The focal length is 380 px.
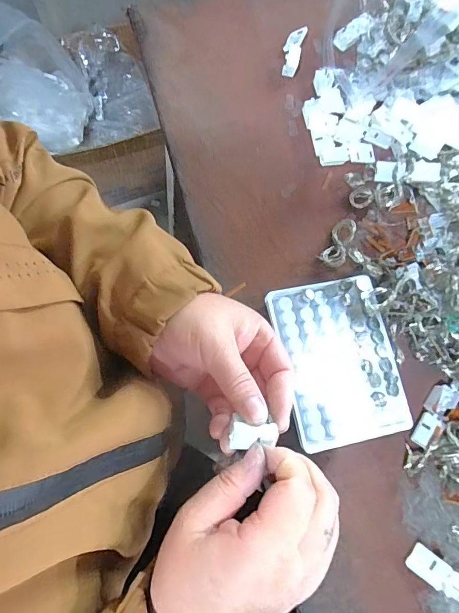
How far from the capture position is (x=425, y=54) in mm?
357

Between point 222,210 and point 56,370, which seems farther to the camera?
point 222,210

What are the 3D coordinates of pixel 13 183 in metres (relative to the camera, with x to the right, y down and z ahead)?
(-0.158, -0.090, 0.270)

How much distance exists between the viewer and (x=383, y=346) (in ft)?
1.090

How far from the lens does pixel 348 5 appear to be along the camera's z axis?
39.6 centimetres

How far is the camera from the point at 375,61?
38.2cm

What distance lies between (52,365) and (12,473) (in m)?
0.067

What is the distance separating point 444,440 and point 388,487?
60 mm

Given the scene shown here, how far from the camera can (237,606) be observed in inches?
7.36

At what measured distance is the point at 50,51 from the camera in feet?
2.524

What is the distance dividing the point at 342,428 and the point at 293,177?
0.774 feet

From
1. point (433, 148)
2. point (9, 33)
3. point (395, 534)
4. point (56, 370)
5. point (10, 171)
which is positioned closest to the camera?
point (56, 370)

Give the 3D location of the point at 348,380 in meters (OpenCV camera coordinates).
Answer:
(0.097, 0.060, 0.326)

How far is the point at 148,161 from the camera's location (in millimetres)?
916

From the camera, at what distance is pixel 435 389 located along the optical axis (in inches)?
13.66

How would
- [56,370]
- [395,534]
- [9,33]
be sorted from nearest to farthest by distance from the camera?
[56,370], [395,534], [9,33]

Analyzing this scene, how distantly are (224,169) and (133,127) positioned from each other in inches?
25.42

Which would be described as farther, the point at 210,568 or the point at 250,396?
the point at 250,396

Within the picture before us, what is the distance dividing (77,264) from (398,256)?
280 millimetres

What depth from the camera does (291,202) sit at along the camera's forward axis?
0.376 metres

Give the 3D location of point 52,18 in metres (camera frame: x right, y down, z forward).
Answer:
(-0.467, -0.760, 0.954)

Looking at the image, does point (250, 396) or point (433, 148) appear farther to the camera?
point (433, 148)

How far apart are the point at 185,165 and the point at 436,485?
0.355 meters
